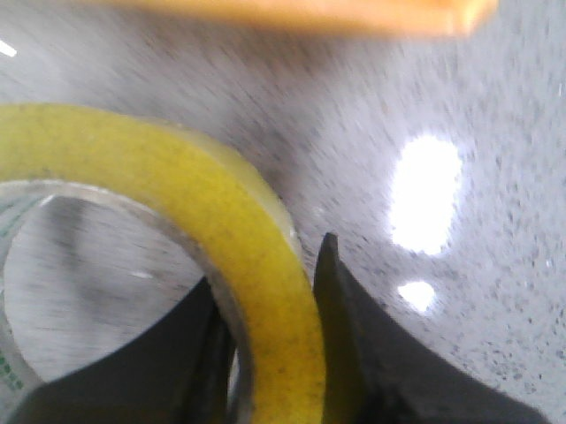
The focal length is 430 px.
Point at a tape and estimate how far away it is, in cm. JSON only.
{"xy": [195, 181], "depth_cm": 8.6}
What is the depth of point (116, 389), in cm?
6.0
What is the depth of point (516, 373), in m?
0.179
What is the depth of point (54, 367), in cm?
20.8
